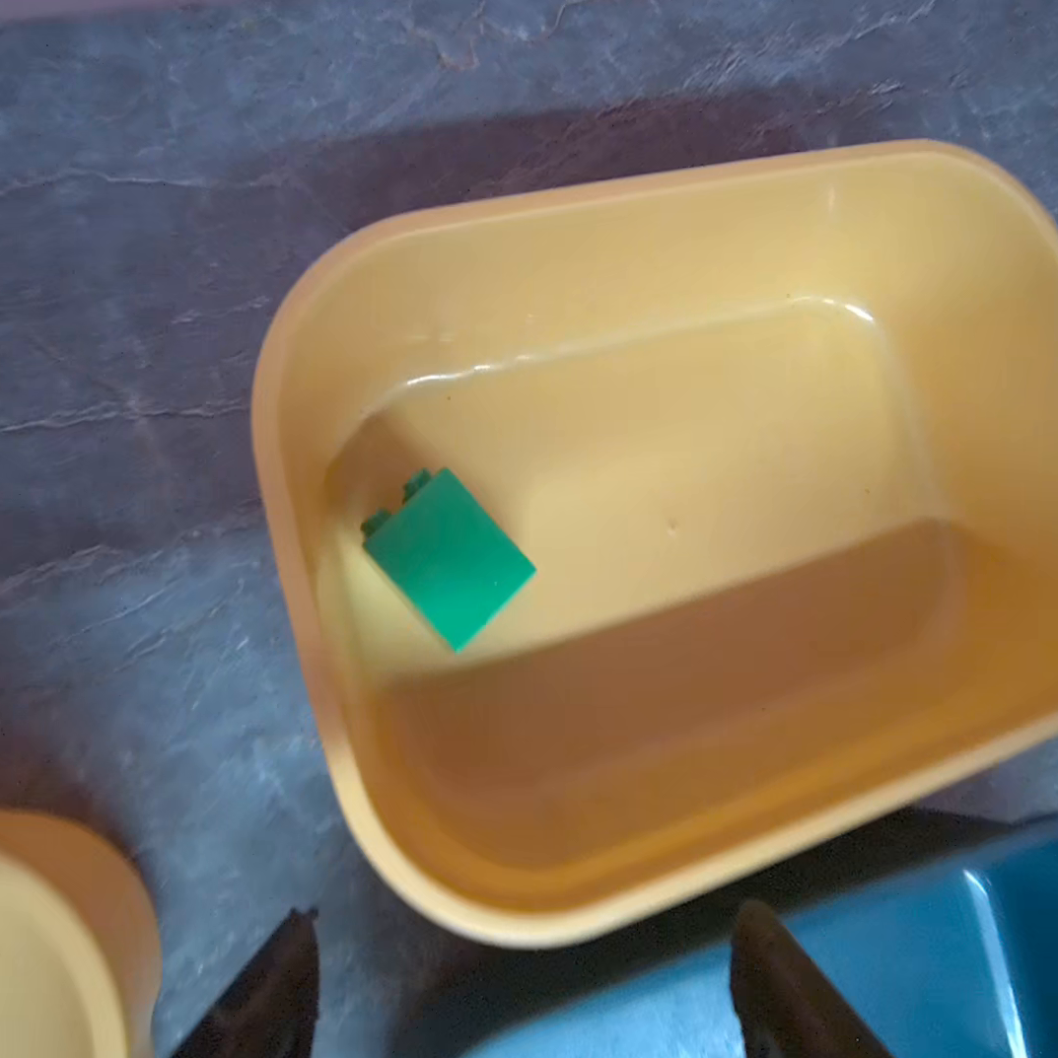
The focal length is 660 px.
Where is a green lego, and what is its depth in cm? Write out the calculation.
Location: (450, 559)
Edge pixels: (401, 504), (498, 614)
Apparent size = √((498 - 401)² + (614 - 504)²) = 147 px
Real size ≈ 3.9 cm
Depth = focal length × real size / apparent size = 660 × 3.9 / 147 = 17.5 cm
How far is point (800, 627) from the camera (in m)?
0.238
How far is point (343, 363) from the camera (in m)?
0.180
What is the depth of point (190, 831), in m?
0.194
